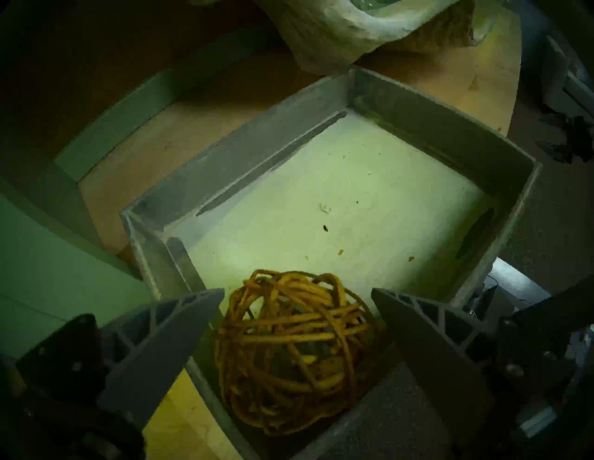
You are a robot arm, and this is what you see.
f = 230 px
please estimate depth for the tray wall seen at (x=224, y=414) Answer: Around 9.3 cm.
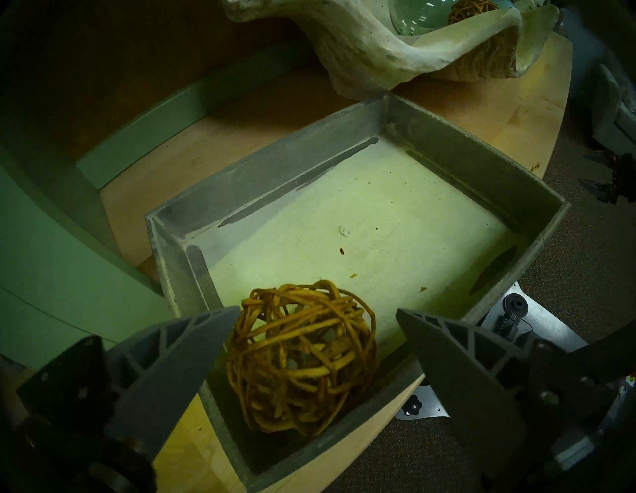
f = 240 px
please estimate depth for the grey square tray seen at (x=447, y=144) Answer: Around 21.4 cm.
